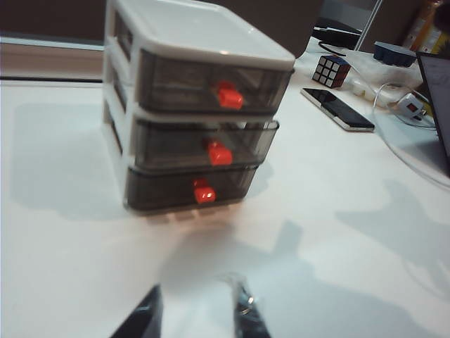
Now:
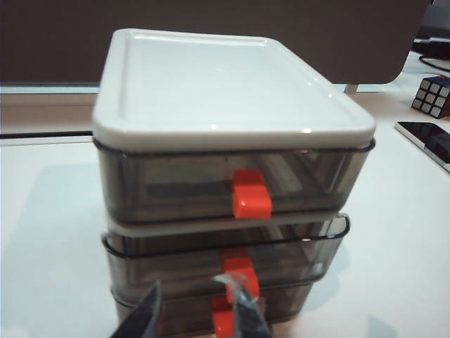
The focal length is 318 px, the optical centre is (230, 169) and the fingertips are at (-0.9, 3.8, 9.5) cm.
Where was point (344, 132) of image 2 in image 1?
[278, 61]
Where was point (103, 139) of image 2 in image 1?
[147, 47]
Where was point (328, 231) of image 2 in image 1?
[267, 126]
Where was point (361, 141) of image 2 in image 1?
[287, 67]
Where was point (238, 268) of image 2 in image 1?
[216, 147]
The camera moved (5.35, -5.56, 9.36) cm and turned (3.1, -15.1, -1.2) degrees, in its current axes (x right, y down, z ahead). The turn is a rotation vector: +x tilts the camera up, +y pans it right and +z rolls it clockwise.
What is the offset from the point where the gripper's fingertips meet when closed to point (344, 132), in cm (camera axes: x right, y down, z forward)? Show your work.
Same point in image 1: (278, 61)
Lens distortion: small
With the camera's turn undone = (278, 61) rotated by (-3.1, 15.1, 1.2) degrees = (370, 74)
Parallax in y = 74 - 132 = -58 px
Pixels from centre = 74 - 169 = -95 px
Depth = (focal length * move down - pixels from centre * move ahead) / parallax = (318 * (-5.56) - (-95) * 9.36) / (-58) = (-1768.08 - (-889.2)) / (-58) = -878.88 / (-58) = 15.2 cm
Right of the camera = (x - centre x) * depth / focal length = (344 - 230) * 15.2 / 318 = 5.4 cm
Down from the camera = (y - centre y) * depth / focal length = (132 - 169) * 15.2 / 318 = -1.8 cm
Offset = (right, down, depth) - fingertips = (5.4, -1.8, 15.2) - (-0.9, 3.8, 9.5) = (6.3, -5.6, 5.7) cm
Between the fingers? no
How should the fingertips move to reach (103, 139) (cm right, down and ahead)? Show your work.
Same point in image 1: (147, 47)
Lens distortion: small
With the camera's turn undone = (147, 47) rotated by (-3.1, 15.1, 1.2) degrees = (236, 69)
Parallax in x = 236 - 103 = 133 px
Pixels from centre = 236 - 230 = 6 px
Depth = (focal length * move right - pixels from centre * move ahead) / parallax = (318 * 5.35 - 6 * 9.36) / 133 = (1701.3 - 56.16) / 133 = 1645.14 / 133 = 12.4 cm
Right of the camera = (x - centre x) * depth / focal length = (103 - 230) * 12.4 / 318 = -5.0 cm
Down from the camera = (y - centre y) * depth / focal length = (139 - 169) * 12.4 / 318 = -1.2 cm
Offset = (right, down, depth) - fingertips = (-5.0, -1.2, 12.4) - (-0.9, 3.8, 9.5) = (-4.1, -5.0, 2.9) cm
Between the fingers? no
